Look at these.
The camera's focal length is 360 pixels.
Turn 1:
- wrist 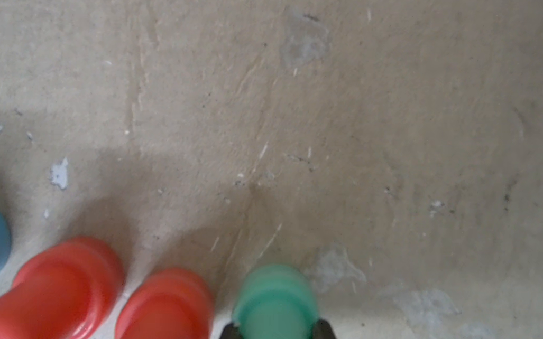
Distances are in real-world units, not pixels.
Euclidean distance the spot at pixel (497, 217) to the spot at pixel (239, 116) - 9.0 cm
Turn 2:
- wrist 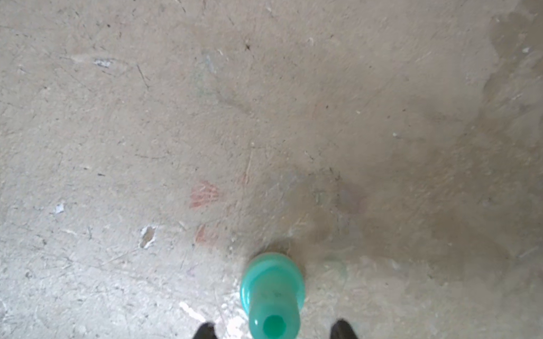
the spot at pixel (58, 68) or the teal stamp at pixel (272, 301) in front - The teal stamp at pixel (272, 301)
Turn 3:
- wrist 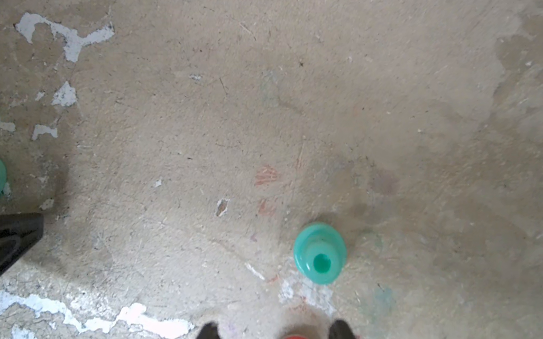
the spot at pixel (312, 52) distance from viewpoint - 19.6 cm
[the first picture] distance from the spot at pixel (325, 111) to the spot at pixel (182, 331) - 7.1 cm
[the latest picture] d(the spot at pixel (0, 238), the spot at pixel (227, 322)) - 11.2 cm
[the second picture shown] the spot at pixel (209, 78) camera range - 14.8 cm
